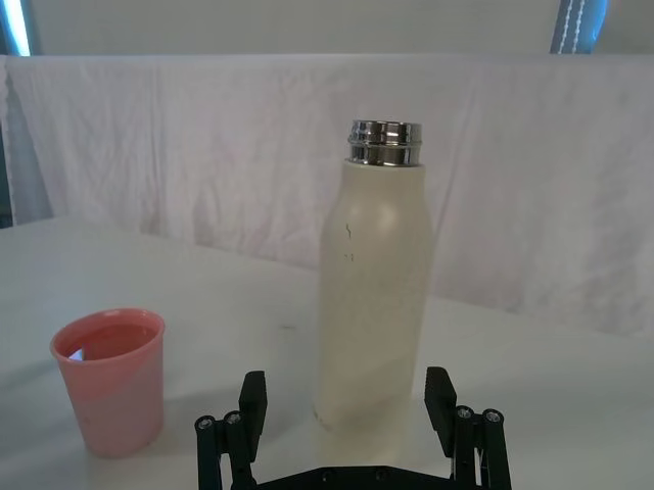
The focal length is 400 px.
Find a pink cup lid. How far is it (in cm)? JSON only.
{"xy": [109, 380], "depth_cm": 24.4}
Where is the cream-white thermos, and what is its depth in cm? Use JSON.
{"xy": [372, 290], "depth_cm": 21.8}
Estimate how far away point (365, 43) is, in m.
0.774
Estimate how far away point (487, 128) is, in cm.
50.1
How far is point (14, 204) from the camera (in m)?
0.888
